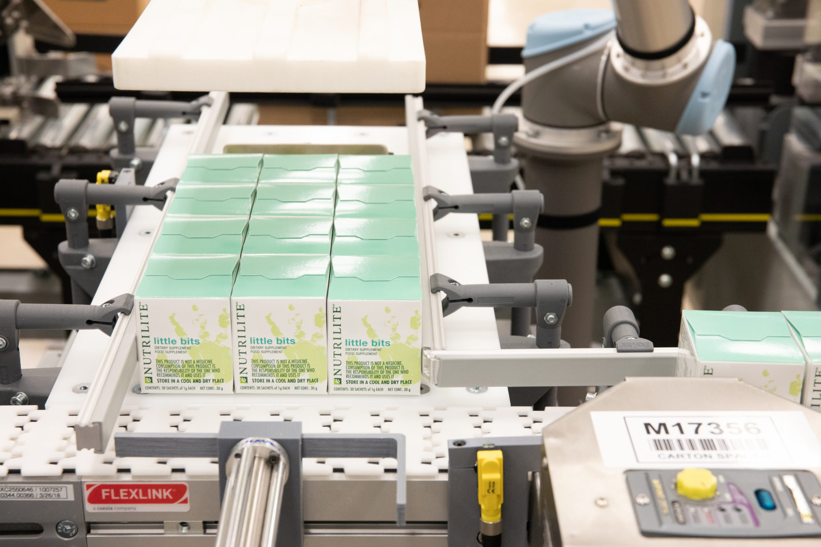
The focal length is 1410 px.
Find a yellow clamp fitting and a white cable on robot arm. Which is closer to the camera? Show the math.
Yellow clamp fitting: at (490, 484), depth ~ 108.9 cm
White cable on robot arm: at (548, 69), depth ~ 182.5 cm
Compare the depths: 108.9 < 182.5
Closer: yellow clamp fitting
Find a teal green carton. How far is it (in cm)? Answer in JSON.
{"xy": [375, 325], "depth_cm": 120.1}
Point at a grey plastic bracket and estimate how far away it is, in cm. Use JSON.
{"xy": [512, 298], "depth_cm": 127.2}
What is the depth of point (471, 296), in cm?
127.5
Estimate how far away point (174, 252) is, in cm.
126.4
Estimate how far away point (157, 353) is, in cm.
121.6
